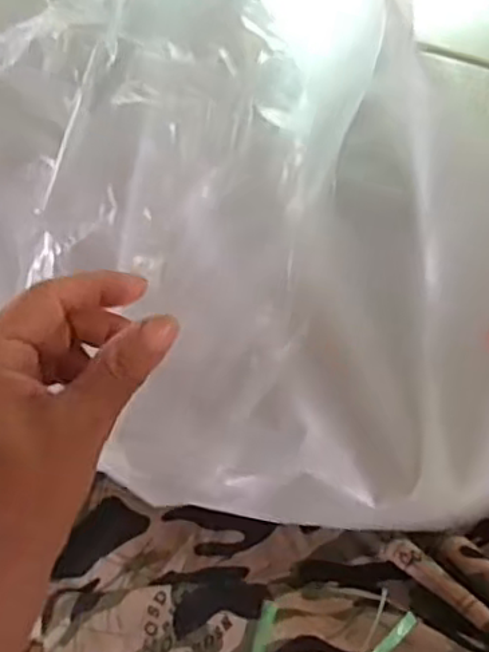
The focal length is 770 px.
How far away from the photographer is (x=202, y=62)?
13.06 inches

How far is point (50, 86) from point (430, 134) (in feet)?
0.512

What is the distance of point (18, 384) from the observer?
0.958 ft

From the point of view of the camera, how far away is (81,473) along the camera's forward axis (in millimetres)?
289

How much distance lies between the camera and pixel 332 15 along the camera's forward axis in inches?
13.87

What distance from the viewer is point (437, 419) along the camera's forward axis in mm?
317

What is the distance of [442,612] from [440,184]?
9.61 inches

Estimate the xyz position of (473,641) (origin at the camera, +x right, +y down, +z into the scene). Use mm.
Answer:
(122, 168, 388)

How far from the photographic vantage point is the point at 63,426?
0.935 ft

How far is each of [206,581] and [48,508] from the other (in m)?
0.171

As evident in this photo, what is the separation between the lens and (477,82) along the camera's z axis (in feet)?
1.177

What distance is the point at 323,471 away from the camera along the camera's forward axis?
368mm

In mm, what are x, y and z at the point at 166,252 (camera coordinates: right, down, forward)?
(-31, -31, 342)

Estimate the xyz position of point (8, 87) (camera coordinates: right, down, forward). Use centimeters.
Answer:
(-9.5, -9.8, 34.3)

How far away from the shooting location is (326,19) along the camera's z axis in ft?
1.152

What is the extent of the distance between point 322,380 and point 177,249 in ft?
0.277
